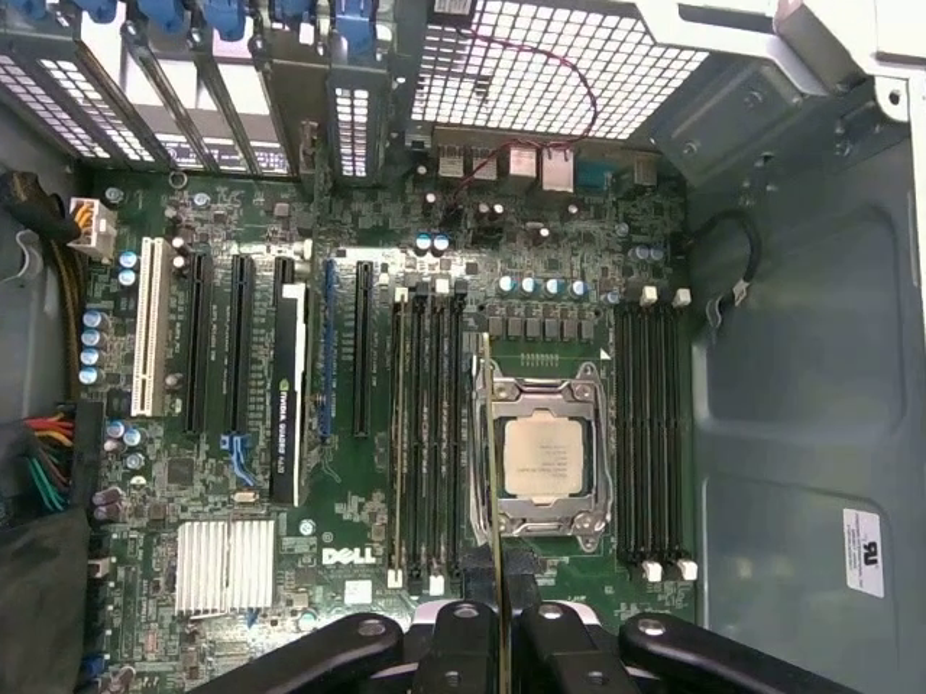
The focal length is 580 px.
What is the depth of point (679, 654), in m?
0.100
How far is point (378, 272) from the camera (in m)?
0.305
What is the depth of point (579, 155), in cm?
30.8
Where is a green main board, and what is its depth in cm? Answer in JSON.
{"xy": [184, 483], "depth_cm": 27.8}
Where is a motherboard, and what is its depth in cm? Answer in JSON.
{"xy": [294, 382], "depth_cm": 22.5}
